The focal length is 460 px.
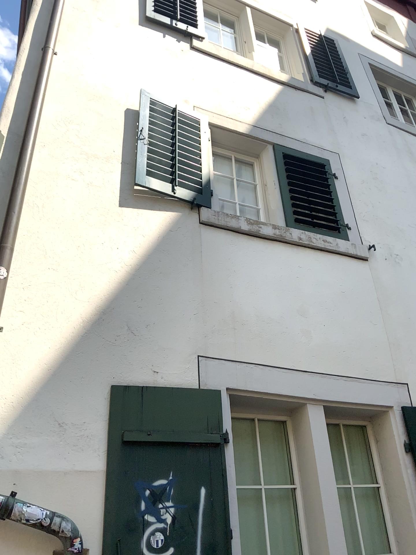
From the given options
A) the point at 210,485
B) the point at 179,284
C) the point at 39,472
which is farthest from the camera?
the point at 179,284

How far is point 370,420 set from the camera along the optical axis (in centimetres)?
402

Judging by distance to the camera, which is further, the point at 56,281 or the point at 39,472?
the point at 56,281

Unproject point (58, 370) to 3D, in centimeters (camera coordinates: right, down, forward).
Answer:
(-94, 59, 289)

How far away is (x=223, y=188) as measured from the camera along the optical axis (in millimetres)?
4812

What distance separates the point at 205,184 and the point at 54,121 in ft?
5.05

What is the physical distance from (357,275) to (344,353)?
916 mm

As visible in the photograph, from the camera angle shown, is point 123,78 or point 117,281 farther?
point 123,78

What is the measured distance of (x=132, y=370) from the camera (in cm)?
311

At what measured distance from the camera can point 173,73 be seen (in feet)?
16.2

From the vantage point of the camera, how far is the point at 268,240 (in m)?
4.23

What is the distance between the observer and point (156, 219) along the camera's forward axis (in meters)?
3.83

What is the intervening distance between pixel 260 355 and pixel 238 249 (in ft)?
3.18

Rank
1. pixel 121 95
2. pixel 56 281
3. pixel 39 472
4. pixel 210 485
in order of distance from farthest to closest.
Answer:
pixel 121 95, pixel 56 281, pixel 210 485, pixel 39 472

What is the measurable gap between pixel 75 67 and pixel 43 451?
333cm

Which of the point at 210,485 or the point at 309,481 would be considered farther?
the point at 309,481

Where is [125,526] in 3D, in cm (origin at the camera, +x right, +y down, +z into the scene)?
(-47, 141, 260)

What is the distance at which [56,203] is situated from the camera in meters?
3.48

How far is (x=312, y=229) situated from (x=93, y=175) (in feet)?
7.43

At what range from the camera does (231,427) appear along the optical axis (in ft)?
11.6

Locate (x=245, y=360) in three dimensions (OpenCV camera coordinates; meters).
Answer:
(0.27, 0.63, 3.50)

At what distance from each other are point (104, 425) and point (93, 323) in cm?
68

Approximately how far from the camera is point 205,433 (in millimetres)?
3051
